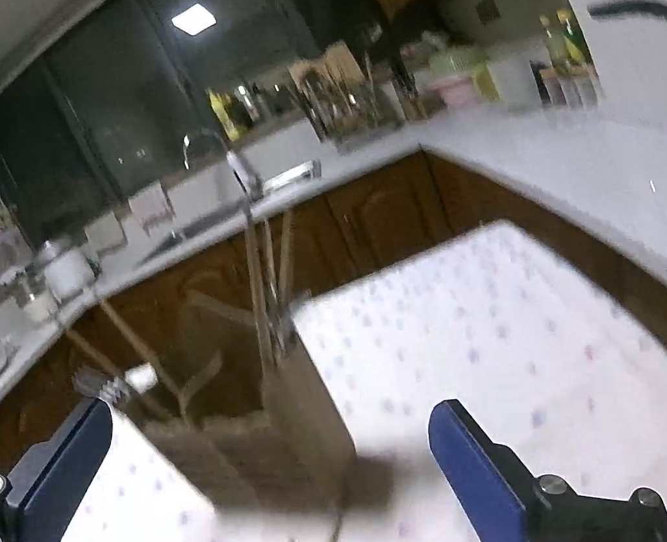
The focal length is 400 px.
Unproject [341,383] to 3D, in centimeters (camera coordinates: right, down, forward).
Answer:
(1.0, 12.1, 42.0)

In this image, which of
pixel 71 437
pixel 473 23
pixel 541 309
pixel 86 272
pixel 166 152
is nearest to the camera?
pixel 71 437

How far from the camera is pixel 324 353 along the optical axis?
48.7 cm

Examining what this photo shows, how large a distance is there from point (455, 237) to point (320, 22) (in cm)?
120.5

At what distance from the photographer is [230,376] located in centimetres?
29.2

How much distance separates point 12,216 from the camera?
1824mm

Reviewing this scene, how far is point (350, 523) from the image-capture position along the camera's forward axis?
0.851 feet

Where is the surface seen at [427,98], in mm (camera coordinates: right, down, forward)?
(408, -703, 1518)

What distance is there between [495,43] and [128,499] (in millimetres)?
1762

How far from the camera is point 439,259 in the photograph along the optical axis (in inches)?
22.58

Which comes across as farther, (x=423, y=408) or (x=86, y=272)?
(x=86, y=272)

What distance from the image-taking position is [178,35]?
5.434ft

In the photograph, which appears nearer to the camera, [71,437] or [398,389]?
[71,437]

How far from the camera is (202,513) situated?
12.37 inches

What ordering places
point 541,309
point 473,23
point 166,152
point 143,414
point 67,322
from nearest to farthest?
point 143,414 → point 541,309 → point 67,322 → point 473,23 → point 166,152

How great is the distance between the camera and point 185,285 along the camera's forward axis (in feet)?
4.493

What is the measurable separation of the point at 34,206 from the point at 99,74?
2.959 ft

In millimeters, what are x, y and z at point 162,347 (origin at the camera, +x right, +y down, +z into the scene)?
(-676, 305, 1467)

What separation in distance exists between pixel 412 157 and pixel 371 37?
0.859 meters

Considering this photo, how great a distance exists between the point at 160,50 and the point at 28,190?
1.173 m

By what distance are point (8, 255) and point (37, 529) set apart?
2.425 m

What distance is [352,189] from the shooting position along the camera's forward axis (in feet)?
4.146

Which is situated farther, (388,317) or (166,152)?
(166,152)
